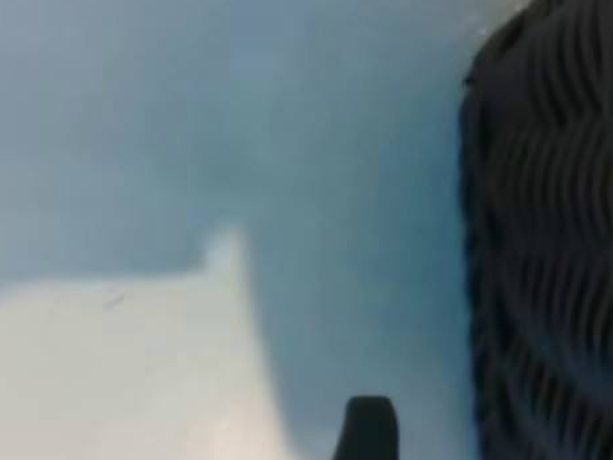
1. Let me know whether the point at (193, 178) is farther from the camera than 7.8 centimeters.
yes
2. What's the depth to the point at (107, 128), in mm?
148 millimeters
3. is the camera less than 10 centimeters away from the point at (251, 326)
no
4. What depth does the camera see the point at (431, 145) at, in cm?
18.0 centimeters
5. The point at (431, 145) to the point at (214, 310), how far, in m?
0.070 meters
